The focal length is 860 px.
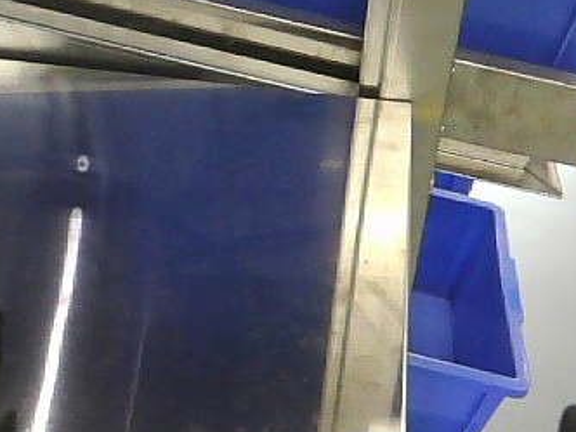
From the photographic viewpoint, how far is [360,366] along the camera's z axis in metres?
0.423

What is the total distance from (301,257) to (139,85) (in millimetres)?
218

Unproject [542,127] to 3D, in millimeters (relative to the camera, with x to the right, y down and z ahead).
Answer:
(201, -70, 684)

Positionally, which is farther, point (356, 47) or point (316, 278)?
point (356, 47)

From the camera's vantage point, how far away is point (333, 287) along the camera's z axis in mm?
470

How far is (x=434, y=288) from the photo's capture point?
1343 millimetres

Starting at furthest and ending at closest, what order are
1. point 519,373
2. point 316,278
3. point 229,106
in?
point 519,373 → point 229,106 → point 316,278

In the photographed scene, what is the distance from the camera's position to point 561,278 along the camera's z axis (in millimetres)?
1654

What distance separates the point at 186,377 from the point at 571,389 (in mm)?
1167

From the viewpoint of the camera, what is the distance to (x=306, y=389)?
410 mm

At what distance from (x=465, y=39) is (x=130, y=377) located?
0.423 metres

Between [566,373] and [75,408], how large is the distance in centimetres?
122.5

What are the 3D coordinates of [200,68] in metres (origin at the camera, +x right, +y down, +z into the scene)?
(-0.065, -0.110, 0.649)

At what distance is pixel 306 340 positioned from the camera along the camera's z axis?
0.435 meters

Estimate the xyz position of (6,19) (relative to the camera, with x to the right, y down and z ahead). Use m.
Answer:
(-0.208, -0.145, 0.645)

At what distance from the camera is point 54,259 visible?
47.4cm

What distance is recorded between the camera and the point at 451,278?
1329 millimetres

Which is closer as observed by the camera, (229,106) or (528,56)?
(229,106)

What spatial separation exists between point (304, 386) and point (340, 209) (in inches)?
5.78

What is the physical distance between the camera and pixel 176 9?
0.670 metres

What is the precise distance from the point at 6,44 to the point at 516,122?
0.398 m

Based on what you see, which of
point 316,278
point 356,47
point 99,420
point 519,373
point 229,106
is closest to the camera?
point 99,420

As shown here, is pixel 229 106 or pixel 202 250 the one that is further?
pixel 229 106
